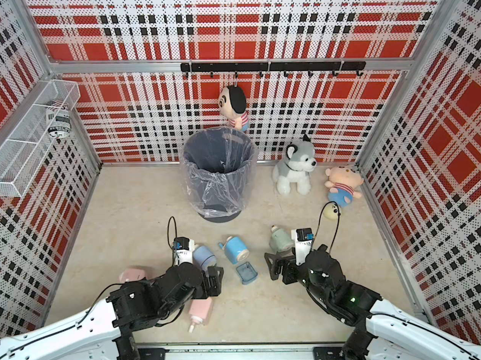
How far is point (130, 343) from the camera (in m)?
0.671
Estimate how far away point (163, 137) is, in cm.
119.0
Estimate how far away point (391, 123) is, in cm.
107.0
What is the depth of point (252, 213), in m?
1.074
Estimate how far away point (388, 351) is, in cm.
60.7
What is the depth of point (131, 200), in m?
1.111
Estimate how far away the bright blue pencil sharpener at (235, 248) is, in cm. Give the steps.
Edge pixels: (227, 237), (243, 260)
Physical size ≈ 8.9 cm
Size in pixels = sqrt((243 - 227)^2 + (260 - 237)^2) = 28 px
Focal length ≈ 280 px
Distance from the camera = focal length * physical size / size in pixels = 280 * 8.9 / 28 = 89.0 cm
